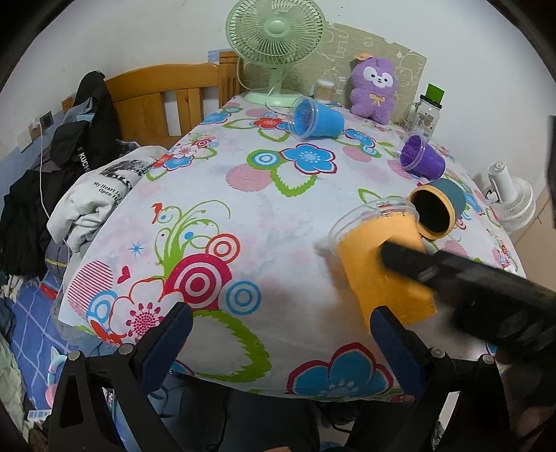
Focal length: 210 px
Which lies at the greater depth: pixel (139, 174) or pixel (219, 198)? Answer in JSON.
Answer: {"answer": "pixel (139, 174)"}
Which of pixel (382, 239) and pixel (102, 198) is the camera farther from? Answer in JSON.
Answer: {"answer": "pixel (102, 198)"}
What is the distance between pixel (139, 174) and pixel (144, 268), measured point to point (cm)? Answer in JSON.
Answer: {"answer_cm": 36.1}
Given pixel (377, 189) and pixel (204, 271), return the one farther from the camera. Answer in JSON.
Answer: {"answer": "pixel (377, 189)"}
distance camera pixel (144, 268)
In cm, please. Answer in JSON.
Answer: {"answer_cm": 15.7}
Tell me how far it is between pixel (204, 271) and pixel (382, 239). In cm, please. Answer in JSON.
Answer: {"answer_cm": 13.5}
